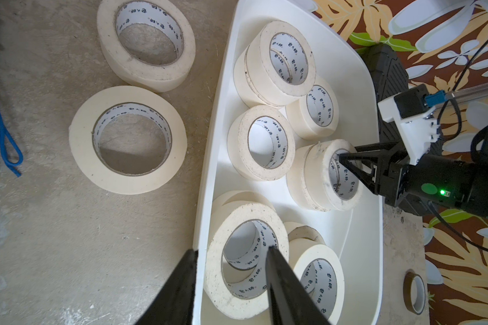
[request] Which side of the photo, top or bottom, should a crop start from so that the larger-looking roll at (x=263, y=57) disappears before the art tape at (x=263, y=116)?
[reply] Top
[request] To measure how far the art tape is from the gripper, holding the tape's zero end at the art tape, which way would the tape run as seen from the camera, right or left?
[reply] Left
